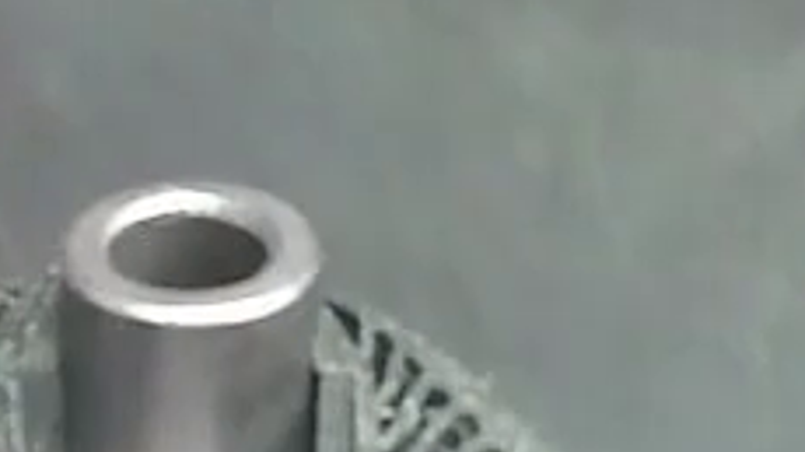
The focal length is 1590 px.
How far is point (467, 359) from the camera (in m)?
0.24
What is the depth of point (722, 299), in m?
0.24
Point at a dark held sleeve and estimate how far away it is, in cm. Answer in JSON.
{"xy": [183, 443], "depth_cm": 11.6}
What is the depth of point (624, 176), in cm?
24.7
